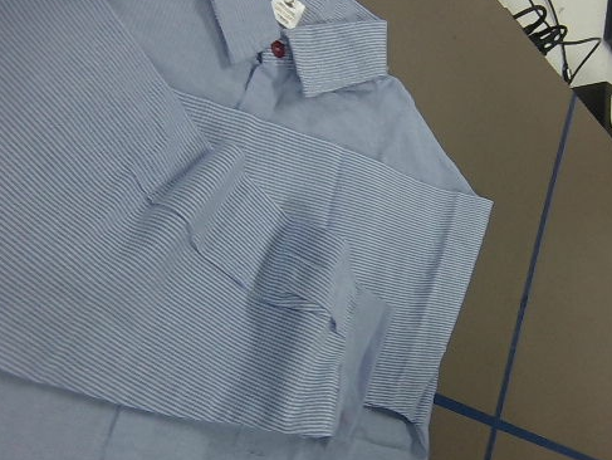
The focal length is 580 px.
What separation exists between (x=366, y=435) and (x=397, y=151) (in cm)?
23.8

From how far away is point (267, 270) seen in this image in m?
0.42

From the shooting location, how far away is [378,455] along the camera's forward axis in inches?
19.01

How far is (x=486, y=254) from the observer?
58.2cm

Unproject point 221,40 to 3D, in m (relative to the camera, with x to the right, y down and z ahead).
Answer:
(-0.056, -0.127, 0.394)

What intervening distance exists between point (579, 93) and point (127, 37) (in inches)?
28.65

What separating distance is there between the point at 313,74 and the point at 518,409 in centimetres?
41.9

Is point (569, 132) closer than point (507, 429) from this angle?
No

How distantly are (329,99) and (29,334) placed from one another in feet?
0.87

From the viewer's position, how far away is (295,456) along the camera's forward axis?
0.43 m

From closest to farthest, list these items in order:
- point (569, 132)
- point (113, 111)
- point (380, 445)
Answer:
point (113, 111)
point (380, 445)
point (569, 132)

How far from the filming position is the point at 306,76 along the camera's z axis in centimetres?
42.5

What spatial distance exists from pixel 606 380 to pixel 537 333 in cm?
18.4

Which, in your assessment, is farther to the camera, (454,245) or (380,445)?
(454,245)

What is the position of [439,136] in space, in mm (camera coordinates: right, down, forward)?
(124, -87, 538)

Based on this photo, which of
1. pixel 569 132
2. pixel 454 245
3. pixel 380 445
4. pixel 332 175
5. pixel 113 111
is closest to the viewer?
pixel 113 111

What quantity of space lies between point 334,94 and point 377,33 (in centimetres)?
6.5

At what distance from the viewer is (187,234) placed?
14.85 inches

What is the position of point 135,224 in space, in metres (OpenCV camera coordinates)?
(-0.102, -0.003, 0.355)

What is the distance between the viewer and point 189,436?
383mm

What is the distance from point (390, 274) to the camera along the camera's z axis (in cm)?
49.0

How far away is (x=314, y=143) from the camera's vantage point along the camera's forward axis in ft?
1.45
